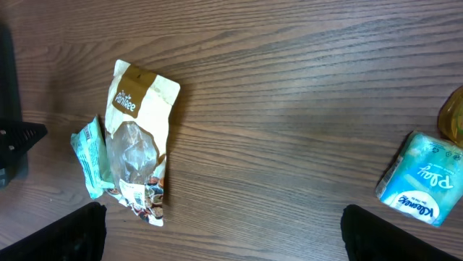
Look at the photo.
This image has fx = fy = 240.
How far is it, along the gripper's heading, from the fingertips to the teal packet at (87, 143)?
10.7 in

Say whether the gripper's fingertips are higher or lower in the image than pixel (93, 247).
higher

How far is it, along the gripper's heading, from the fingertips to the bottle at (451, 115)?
5.0 in

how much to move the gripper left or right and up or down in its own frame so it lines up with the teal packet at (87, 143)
9.4 in left, 4.4 in down

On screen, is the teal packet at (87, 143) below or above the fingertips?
above

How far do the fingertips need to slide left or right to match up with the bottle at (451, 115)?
7.9 in right

